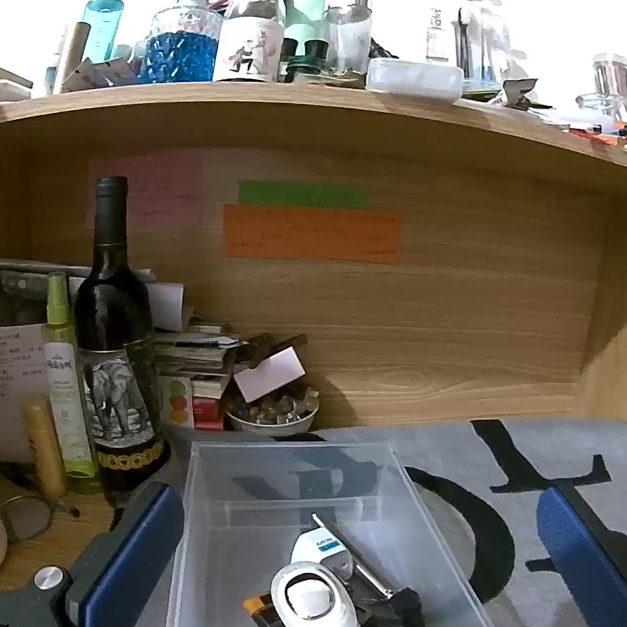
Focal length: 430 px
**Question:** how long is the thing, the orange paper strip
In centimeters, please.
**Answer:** 21.0

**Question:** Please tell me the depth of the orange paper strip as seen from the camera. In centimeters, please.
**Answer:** 47.5

